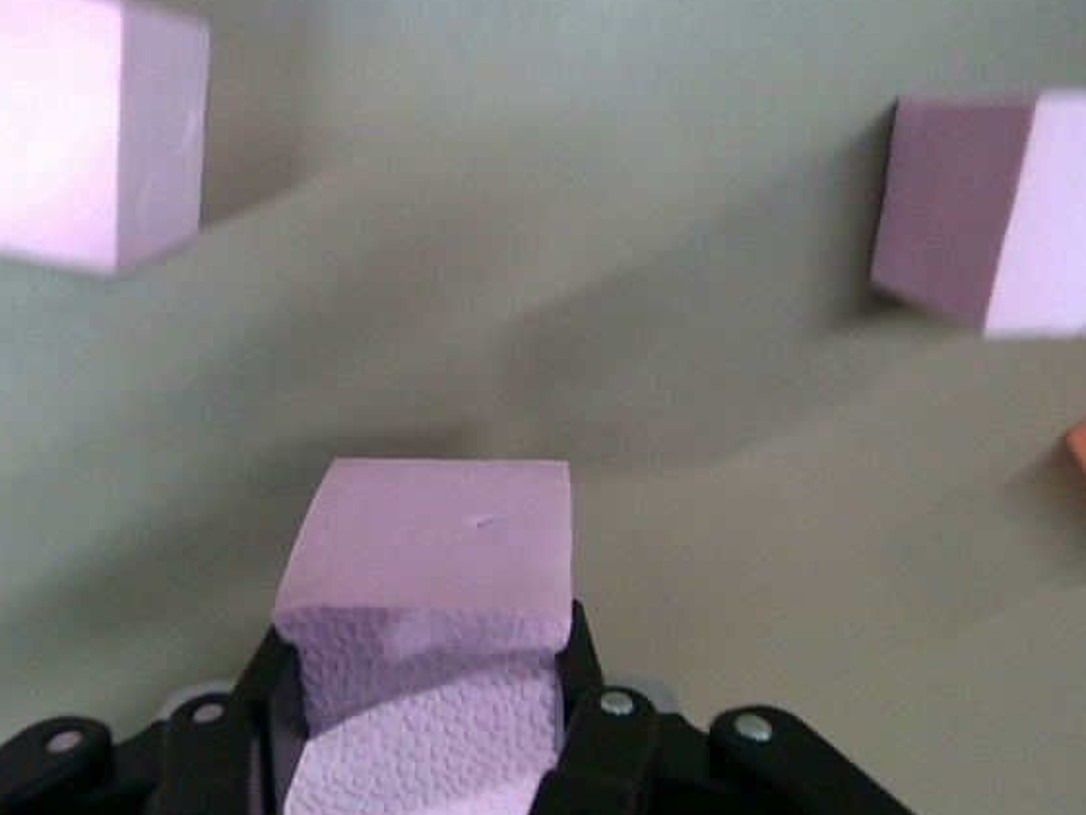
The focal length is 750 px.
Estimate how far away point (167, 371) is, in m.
0.26
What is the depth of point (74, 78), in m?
0.17
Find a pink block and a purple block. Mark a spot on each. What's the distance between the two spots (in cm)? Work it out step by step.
Pink block: pixel (35, 105), depth ~ 17.4 cm
Purple block: pixel (423, 606), depth ~ 13.8 cm
Offset in the image plane ~ 14.0 cm
Depth offset = 17.4 - 13.8 = 3.6 cm
Total distance = sqrt(offset in the image plane**2 + depth offset**2) = sqrt(14.0**2 + 3.6**2) = 14.5 cm
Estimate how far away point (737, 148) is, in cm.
23.3
